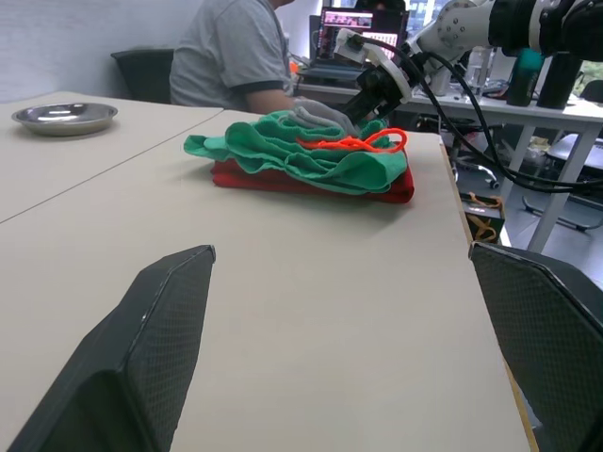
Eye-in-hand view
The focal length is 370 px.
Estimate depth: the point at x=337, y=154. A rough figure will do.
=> Approximately 390 millimeters
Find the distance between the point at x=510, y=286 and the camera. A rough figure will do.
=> Approximately 83 millimeters
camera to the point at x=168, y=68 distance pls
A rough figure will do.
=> Approximately 938 millimeters
